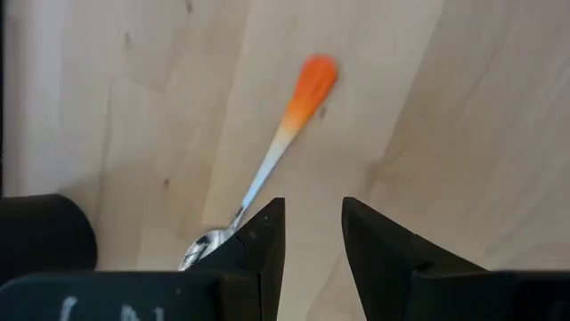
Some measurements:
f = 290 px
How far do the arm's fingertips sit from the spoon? Close to 71 millimeters.
